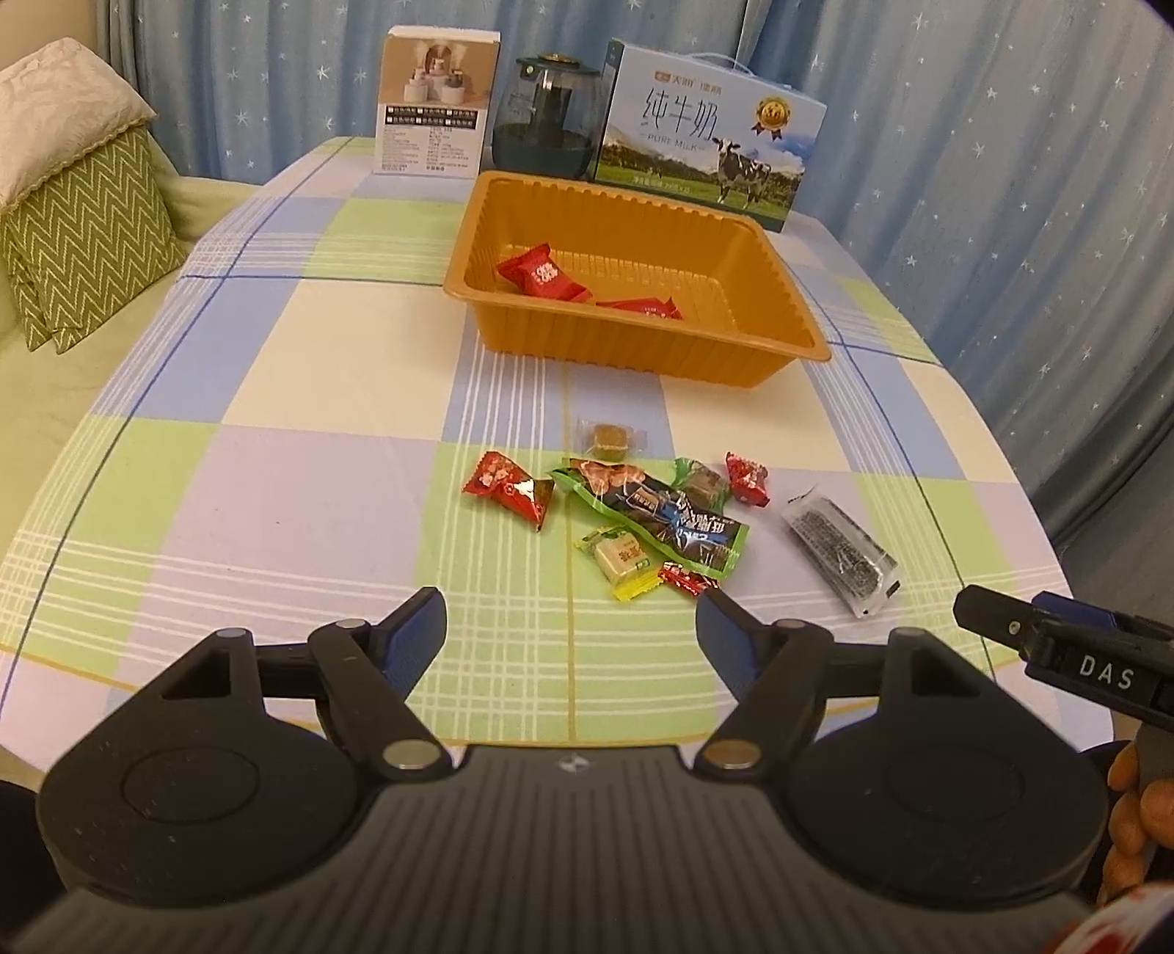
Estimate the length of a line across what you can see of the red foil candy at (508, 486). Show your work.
Actual size ≈ 4.6 cm
Edges: (475, 469), (548, 506)
Apparent size = √((548 - 475)² + (506 - 469)²) = 82 px
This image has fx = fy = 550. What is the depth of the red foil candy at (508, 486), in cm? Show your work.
Depth = focal length × actual size / apparent size = 550 × 4.6 / 82 = 30.9 cm
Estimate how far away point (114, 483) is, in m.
0.25
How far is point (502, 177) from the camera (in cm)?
44.8
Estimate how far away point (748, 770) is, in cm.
5.7
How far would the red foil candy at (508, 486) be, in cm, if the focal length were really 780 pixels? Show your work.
Depth = focal length × actual size / apparent size = 780 × 4.6 / 82 = 43.8 cm
